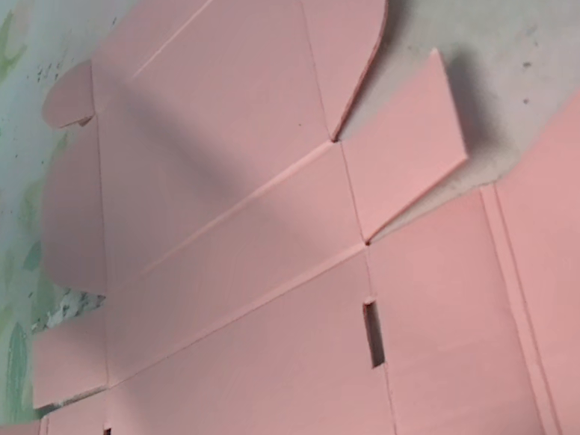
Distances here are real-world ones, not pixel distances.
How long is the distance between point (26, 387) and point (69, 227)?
86 millimetres

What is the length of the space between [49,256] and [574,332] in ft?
0.92

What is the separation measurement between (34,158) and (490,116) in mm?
303

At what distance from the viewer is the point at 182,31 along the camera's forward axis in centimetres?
27.0

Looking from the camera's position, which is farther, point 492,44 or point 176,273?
point 176,273

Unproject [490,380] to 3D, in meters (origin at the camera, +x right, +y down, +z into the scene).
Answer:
(0.049, 0.037, 0.114)

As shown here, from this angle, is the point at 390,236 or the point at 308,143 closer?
the point at 390,236

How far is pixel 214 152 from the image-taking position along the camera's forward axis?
0.23 meters

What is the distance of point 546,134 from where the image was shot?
0.12 m

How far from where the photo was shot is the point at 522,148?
135 mm

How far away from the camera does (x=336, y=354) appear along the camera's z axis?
0.496 ft

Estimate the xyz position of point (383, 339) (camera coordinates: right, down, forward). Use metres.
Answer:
(0.027, 0.033, 0.141)

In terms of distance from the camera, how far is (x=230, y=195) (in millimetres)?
212

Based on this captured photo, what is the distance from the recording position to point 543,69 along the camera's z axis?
138mm

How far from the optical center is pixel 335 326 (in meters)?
0.15

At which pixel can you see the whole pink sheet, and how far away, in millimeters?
(253, 356), 177 millimeters

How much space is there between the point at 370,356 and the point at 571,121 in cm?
7.8

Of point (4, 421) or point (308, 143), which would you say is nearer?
point (308, 143)
